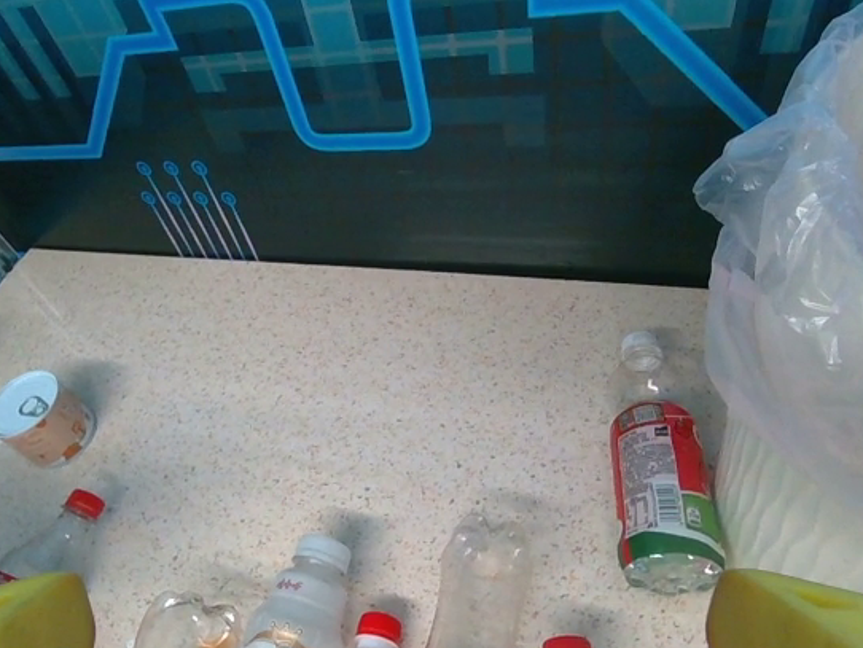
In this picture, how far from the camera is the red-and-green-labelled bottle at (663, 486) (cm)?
~39.8 cm
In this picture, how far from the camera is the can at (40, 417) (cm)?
~56.8 cm
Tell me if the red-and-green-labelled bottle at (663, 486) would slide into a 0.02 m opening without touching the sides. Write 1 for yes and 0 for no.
0
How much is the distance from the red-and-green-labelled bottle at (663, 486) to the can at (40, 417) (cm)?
~52.4 cm
